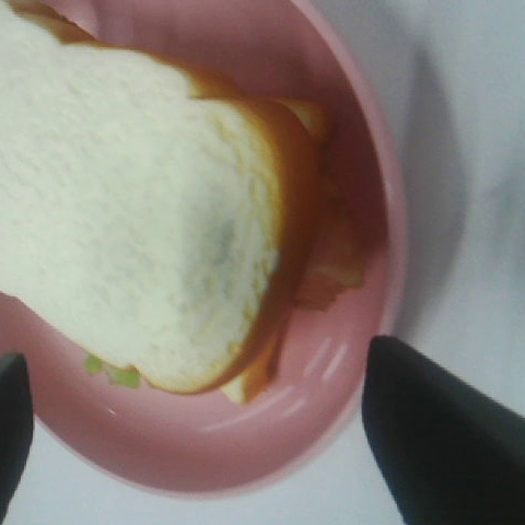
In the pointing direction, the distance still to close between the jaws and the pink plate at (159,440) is 85 millimeters.
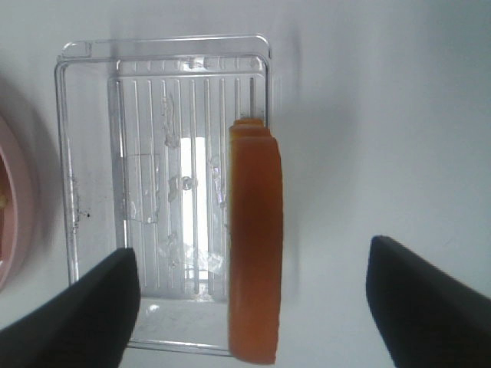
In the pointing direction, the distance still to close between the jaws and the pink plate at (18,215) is 144 millimeters.
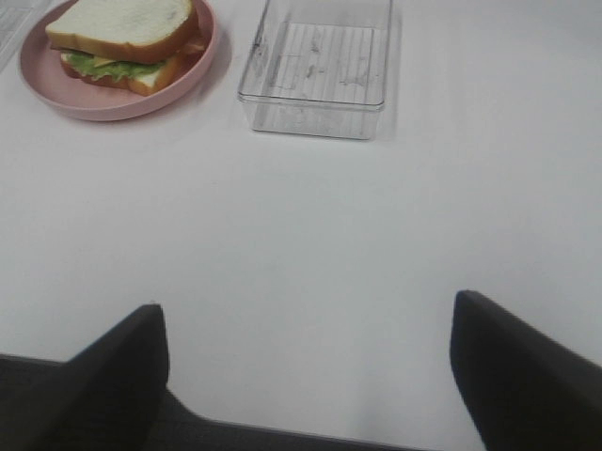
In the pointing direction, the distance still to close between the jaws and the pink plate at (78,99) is 392 millimeters.
